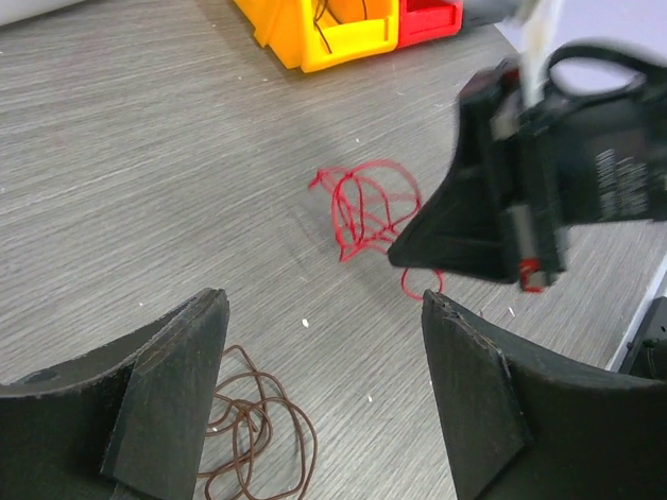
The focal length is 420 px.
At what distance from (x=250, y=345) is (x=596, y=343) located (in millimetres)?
315

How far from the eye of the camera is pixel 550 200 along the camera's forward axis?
169mm

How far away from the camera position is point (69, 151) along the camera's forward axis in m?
0.244

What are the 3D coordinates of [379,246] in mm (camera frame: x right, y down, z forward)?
(35, -2, 313)

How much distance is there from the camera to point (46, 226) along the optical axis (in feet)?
0.722

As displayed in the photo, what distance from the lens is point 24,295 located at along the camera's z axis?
20.3 centimetres

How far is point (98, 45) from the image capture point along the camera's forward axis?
284mm

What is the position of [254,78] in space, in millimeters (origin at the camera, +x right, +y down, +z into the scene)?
(-64, -138, 335)

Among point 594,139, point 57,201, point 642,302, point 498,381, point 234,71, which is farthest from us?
point 642,302

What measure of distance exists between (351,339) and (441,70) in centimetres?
34.1

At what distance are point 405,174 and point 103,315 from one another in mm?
253

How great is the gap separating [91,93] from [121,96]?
1.7 cm

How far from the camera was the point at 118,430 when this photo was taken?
0.072 meters

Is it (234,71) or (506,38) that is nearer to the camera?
(234,71)

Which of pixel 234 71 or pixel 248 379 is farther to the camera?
pixel 234 71

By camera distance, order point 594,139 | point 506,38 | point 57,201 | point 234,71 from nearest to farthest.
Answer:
point 594,139, point 57,201, point 234,71, point 506,38

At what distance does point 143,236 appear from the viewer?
241 mm

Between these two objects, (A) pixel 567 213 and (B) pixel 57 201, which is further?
(B) pixel 57 201

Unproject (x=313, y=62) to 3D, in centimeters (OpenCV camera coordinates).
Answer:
(-1.5, -14.7, 32.6)

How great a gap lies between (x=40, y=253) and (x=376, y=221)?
216 millimetres

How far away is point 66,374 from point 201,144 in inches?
9.23

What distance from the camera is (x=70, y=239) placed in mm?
223

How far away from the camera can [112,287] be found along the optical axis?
0.221m
